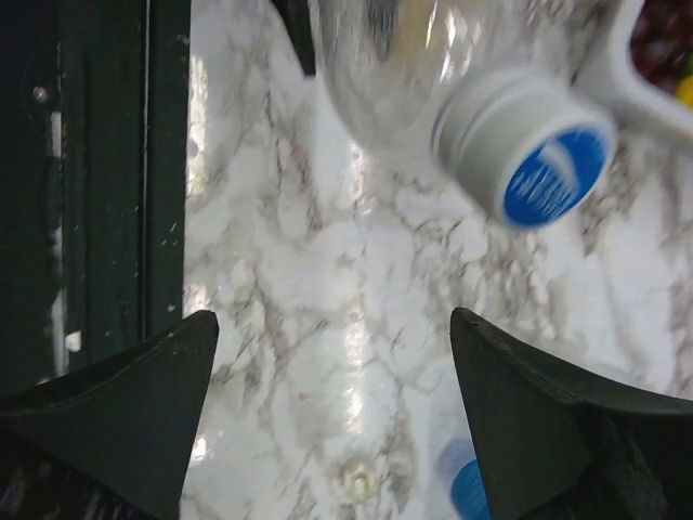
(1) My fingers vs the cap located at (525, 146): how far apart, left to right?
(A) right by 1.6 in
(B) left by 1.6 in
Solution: A
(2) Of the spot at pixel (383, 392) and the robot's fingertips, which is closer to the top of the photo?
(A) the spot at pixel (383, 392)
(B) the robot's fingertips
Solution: B
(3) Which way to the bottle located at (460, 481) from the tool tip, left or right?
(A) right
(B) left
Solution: A
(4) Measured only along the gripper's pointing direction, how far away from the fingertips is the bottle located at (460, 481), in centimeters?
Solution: 0.7 cm
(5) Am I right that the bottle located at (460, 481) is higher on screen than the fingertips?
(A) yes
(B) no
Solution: B
